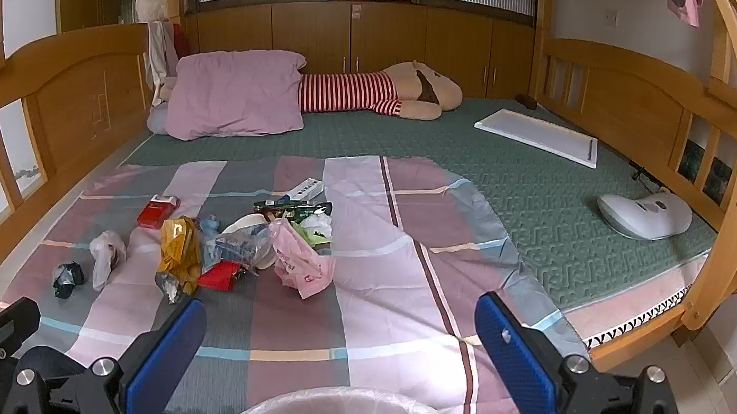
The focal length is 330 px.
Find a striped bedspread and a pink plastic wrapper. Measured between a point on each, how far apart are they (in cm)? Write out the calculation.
Striped bedspread: at (421, 244), depth: about 51.7 cm
Pink plastic wrapper: at (303, 270), depth: about 45.8 cm
Gap in the image plane: about 18.6 cm
Depth gap = 51.7 - 45.8 = 5.9 cm
Distance = sqrt(gap in the image plane^2 + depth gap^2) = sqrt(18.6^2 + 5.9^2) = 19.5 cm
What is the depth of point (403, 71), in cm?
127.4
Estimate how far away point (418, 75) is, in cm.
125.0
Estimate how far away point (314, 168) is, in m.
0.82
